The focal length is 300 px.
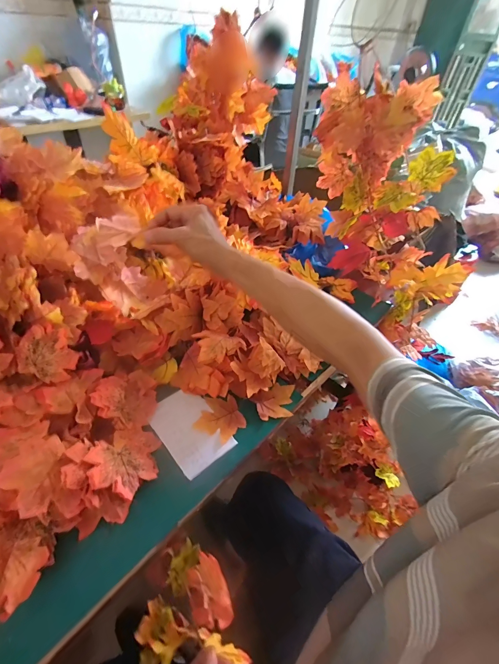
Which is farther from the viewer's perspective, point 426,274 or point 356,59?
point 426,274

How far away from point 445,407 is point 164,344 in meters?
0.422

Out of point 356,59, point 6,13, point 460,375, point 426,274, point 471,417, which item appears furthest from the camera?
point 6,13

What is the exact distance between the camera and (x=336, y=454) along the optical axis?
3.414 feet

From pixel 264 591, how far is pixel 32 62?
8.574 feet

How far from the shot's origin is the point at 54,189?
50.6cm

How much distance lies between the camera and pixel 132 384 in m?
0.488

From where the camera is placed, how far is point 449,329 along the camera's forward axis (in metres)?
1.551

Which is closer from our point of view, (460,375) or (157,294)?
(157,294)

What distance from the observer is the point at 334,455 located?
1.045m

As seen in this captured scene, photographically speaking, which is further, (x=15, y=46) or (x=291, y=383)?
(x=15, y=46)

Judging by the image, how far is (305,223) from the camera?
30.56 inches

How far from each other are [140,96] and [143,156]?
6.389ft

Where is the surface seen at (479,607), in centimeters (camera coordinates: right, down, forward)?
(14.1, 16.9, 18.4)

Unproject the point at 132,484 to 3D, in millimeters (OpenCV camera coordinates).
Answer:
(-153, 200, 393)

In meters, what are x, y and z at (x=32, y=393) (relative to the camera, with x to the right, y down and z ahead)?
(-0.306, 0.087, 0.423)

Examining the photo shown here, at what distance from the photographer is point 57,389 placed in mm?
431

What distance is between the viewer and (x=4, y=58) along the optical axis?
1678 millimetres

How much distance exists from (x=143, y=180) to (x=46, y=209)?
0.600ft

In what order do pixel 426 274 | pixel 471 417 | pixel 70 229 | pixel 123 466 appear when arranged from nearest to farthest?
pixel 471 417
pixel 123 466
pixel 70 229
pixel 426 274

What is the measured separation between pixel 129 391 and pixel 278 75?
6.770 ft

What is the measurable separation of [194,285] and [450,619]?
0.519 meters

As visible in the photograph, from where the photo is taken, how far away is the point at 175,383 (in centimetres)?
52.6
